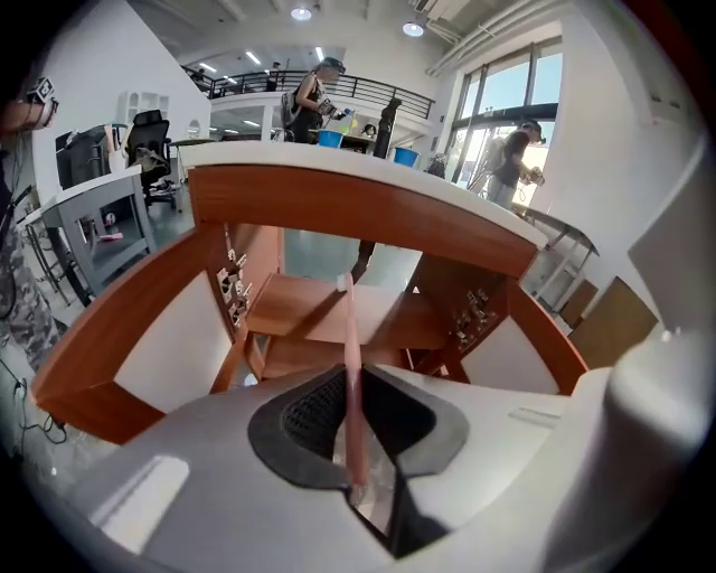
nearest pick (the wooden cabinet @ (369, 218), the white sink counter @ (336, 161)) = the white sink counter
the spot at (321, 151) depth from viewpoint = 6 in
farther-by the spot at (430, 317) vs the spot at (365, 226) = 12 in
depth gap the spot at (469, 266) vs the spot at (402, 171) = 9 in
depth reading for the spot at (455, 268) = 17 in
the spot at (269, 269) z-depth = 19 in
